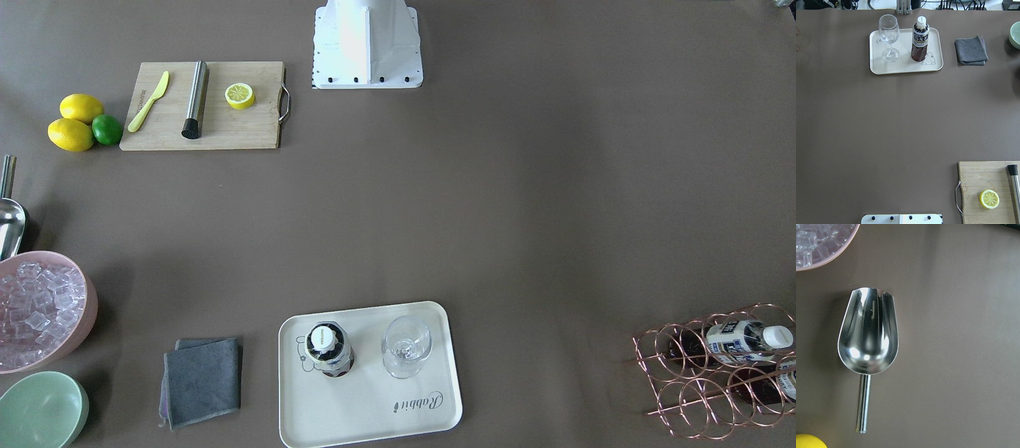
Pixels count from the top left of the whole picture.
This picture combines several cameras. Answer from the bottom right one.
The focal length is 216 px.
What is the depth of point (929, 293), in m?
0.400
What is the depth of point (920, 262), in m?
0.392
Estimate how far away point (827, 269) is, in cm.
36.8
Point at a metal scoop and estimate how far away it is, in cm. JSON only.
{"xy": [868, 336], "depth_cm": 36.9}
